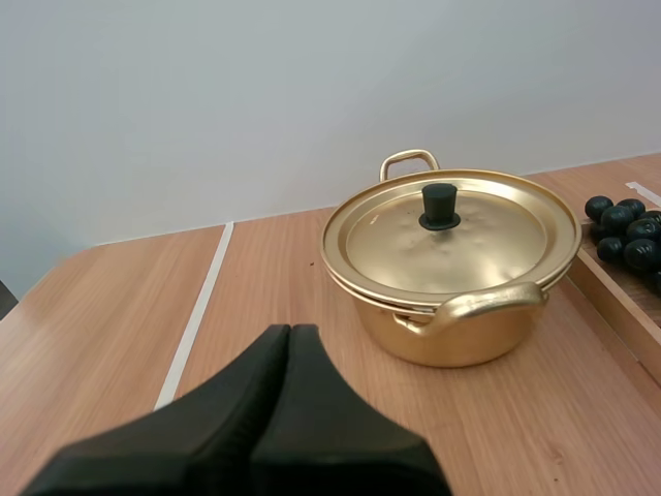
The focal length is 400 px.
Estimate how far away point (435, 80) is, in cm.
42.1
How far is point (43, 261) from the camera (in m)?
0.53
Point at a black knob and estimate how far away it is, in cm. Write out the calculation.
Position in the image: (440, 206)
Edges: (439, 183), (439, 230)
Apparent size = 230 − 183 = 47 px
Actual size ≈ 3.2 cm
Depth = focal length × actual size ÷ apparent size = 400 × 3.2 ÷ 47 = 27.2 cm
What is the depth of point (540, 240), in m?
0.25
